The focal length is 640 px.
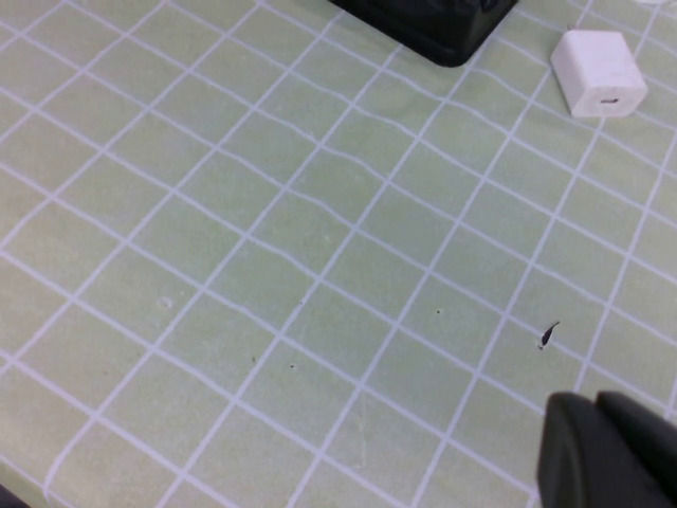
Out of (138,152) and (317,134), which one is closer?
(138,152)

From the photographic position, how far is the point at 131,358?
1.009 feet

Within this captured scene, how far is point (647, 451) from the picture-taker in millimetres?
94

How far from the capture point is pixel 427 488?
0.988 feet

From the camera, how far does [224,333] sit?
32.1 cm

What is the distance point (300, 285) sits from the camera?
1.120 feet

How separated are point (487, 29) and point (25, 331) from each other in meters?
0.351

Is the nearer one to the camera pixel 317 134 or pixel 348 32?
pixel 317 134

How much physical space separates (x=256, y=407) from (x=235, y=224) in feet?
0.339

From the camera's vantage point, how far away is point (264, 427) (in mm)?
302

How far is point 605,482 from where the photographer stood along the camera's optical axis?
3.38 inches

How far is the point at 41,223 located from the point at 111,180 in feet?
0.141

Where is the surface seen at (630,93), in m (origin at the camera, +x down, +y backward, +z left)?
(-0.115, -0.427, -0.194)

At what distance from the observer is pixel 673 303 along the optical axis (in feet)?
1.234

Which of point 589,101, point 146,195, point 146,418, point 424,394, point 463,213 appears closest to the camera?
point 146,418

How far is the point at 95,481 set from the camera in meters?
0.279

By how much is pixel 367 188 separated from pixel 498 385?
135mm

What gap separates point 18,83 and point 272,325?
0.209m

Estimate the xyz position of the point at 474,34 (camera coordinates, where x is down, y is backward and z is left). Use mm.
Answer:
(-156, -431, -92)

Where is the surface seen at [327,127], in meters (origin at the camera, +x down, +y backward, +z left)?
(-0.087, -0.398, 0.006)

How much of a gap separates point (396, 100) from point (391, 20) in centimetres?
6.2

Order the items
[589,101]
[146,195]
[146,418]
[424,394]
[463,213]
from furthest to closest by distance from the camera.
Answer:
1. [589,101]
2. [463,213]
3. [146,195]
4. [424,394]
5. [146,418]

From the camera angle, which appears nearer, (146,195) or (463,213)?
(146,195)
